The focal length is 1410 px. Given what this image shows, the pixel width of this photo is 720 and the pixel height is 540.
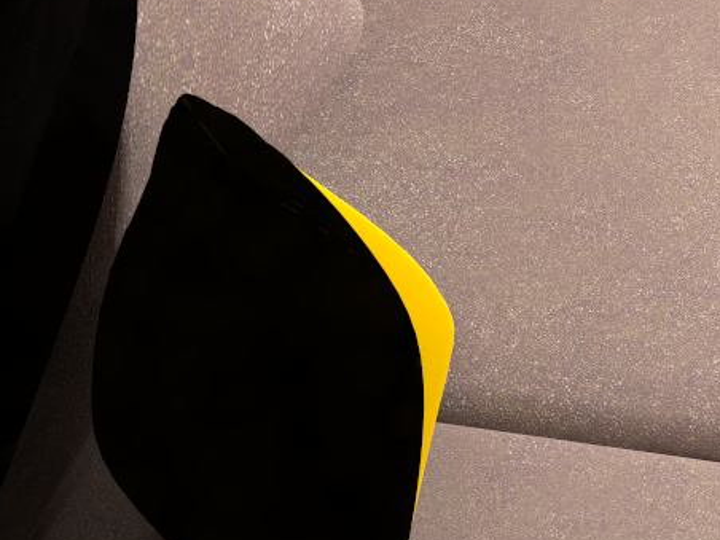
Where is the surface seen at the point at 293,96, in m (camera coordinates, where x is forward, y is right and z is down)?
(1.10, -0.05, -0.14)

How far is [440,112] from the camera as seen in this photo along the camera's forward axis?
1174 mm

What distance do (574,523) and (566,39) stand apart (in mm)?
443

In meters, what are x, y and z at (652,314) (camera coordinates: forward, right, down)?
(1.07, 0.22, 0.03)

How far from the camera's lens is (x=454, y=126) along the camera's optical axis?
1.16 m

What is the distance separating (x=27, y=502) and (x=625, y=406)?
421mm

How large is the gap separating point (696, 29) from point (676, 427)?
0.38 meters

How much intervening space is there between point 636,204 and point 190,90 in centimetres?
39

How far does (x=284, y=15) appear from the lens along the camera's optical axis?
3.43 ft

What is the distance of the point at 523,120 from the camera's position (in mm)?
1167

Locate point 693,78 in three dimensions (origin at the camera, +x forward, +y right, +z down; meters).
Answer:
(1.18, 0.28, -0.16)

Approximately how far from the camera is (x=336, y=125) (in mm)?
1170

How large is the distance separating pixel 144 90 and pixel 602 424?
415 mm

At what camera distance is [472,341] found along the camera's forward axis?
1.06 metres

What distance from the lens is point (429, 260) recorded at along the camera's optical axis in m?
1.10

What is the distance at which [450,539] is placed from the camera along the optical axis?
0.97 metres

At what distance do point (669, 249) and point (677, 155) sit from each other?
0.09m

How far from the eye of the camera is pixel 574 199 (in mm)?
1124
